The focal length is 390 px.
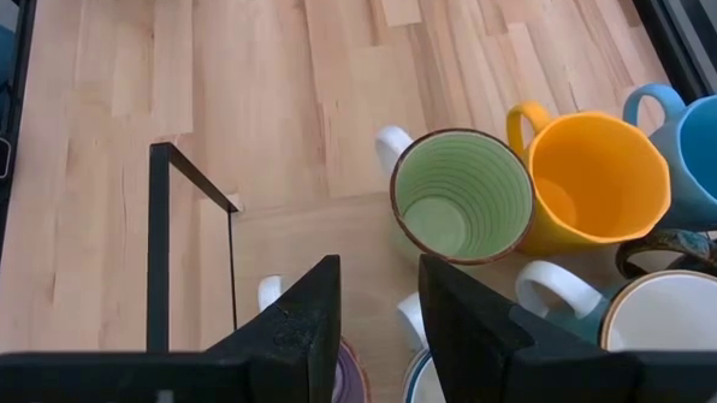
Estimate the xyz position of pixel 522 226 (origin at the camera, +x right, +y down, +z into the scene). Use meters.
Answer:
(0.099, 0.015, 0.238)

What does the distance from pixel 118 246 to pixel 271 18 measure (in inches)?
12.21

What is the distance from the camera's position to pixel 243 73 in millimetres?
443

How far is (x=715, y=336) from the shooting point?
199mm

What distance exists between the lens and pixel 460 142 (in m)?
0.26

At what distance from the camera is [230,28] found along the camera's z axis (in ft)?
1.52

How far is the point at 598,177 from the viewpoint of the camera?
0.998 ft

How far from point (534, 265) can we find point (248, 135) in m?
0.31

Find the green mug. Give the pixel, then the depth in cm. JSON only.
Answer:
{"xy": [461, 197], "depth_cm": 32.3}

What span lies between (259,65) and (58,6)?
0.28m

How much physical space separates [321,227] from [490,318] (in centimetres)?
27.6

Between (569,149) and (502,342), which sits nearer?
(502,342)

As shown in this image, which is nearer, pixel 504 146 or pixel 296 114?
pixel 504 146

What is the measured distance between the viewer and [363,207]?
13.65 inches

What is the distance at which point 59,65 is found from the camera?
44.8 cm

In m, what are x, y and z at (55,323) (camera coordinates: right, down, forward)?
(-0.284, 0.114, 0.355)

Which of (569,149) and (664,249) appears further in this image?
(569,149)

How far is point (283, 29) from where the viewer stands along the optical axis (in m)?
0.46
